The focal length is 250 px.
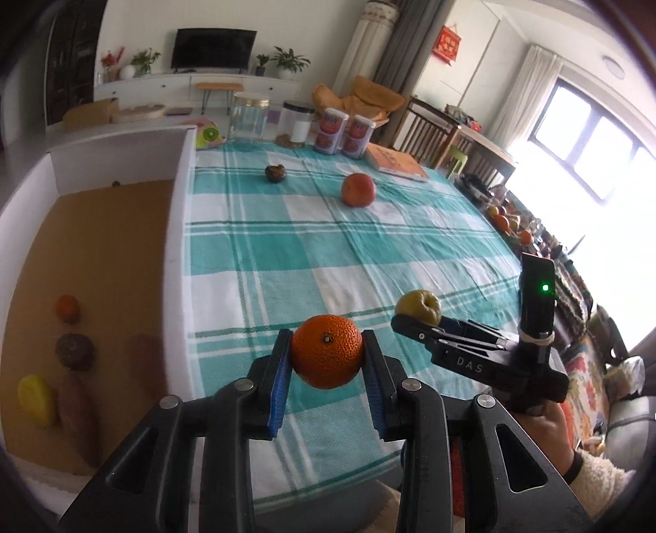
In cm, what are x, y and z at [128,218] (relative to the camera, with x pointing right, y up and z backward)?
(-29.1, 7.8, -28.5)

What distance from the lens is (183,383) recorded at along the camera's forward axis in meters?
0.118

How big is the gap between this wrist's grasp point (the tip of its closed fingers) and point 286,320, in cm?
15.8

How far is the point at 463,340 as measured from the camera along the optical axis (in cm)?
18.4

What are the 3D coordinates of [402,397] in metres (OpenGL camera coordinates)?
(0.026, -0.042, -0.075)

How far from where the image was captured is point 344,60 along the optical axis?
2108mm

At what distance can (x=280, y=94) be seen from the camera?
2.246 metres

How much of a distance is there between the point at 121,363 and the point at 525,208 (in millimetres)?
1903

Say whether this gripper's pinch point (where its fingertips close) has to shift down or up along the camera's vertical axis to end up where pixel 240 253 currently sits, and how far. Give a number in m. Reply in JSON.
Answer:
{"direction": "up", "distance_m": 0.059}

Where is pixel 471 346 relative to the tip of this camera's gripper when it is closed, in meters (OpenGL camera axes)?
(0.118, -0.025, -0.042)

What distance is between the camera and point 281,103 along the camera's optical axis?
7.704 feet

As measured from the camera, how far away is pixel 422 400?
0.069m

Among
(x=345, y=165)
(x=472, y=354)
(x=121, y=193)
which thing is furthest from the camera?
(x=345, y=165)

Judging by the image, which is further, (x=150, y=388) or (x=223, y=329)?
(x=223, y=329)

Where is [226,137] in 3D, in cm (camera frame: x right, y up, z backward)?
(-23.4, 32.0, -51.2)

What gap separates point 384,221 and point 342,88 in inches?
105.53

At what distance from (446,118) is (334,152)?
181.3cm

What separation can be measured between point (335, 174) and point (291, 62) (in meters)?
2.549

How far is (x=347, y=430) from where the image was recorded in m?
0.217

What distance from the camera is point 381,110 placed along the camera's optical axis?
6.240 feet

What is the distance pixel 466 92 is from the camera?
2.106 metres

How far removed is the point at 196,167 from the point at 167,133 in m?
0.120

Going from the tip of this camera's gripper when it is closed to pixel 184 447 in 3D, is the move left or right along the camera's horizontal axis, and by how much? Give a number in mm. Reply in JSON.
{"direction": "left", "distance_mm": 43}

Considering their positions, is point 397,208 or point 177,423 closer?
point 177,423

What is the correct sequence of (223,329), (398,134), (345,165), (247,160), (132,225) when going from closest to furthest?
(223,329) → (132,225) → (247,160) → (345,165) → (398,134)

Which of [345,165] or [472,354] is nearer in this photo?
[472,354]

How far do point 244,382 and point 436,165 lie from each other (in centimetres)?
241.1
